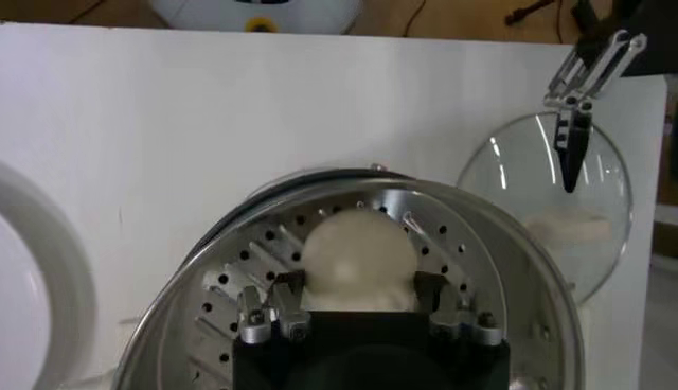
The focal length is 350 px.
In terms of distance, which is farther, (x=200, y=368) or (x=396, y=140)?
(x=396, y=140)

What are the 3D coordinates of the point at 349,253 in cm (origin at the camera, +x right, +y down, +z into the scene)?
(0.4, 3.7, 22.5)

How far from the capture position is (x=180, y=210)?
373 mm

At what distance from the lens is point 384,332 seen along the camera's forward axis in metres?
0.15

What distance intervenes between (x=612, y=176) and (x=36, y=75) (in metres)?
0.70

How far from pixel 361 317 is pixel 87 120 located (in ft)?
1.15

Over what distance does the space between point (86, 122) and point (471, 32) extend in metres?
1.24

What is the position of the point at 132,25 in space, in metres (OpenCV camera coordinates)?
(-0.576, -0.467, 0.943)

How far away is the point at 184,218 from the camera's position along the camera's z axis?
1.230 feet

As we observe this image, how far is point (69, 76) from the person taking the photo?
336 millimetres

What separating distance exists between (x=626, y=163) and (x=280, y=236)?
516mm

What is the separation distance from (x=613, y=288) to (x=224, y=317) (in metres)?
0.56

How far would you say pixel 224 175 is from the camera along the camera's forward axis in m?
0.38

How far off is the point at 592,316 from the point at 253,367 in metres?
0.57

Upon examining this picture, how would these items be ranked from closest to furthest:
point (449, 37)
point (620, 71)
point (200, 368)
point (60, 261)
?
1. point (620, 71)
2. point (200, 368)
3. point (60, 261)
4. point (449, 37)

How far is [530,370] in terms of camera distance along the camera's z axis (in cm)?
27.6

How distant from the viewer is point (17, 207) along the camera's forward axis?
1.115 ft

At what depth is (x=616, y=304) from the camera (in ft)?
1.70

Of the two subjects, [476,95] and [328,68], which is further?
[476,95]

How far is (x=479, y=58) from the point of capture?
1.406 ft

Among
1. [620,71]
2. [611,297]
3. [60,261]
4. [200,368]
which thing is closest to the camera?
[620,71]

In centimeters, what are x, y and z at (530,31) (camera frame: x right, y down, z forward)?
(68.7, -60.5, 126.2)

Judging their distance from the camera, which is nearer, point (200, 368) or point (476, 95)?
point (200, 368)
